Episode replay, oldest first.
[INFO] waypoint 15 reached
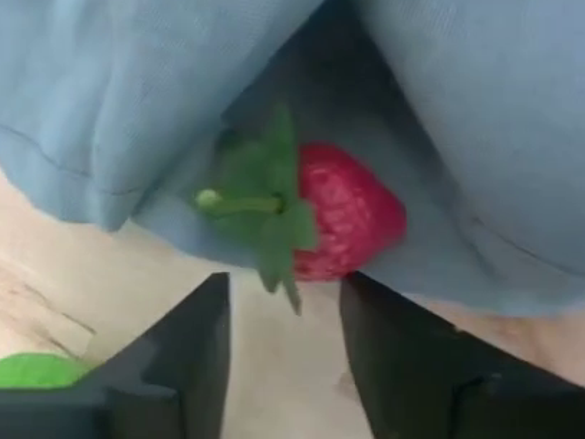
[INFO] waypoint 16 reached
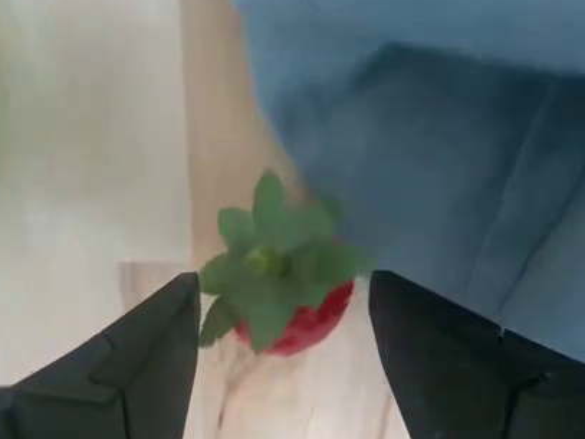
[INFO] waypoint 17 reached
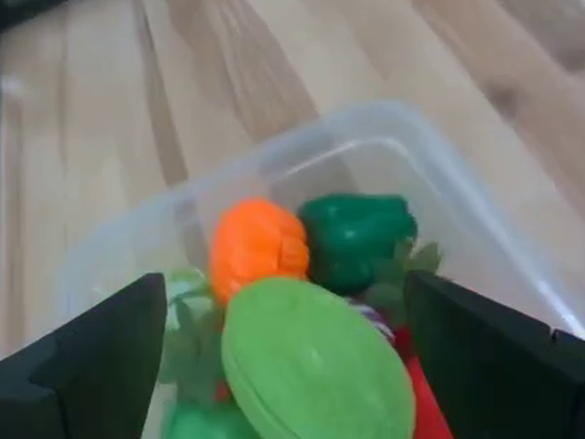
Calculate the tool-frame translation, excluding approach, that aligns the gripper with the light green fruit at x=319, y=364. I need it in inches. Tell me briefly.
Slide 0.5 inches to the right and 1.3 inches down.
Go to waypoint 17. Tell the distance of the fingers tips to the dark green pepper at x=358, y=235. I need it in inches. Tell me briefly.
3.7 inches from the fingertips.
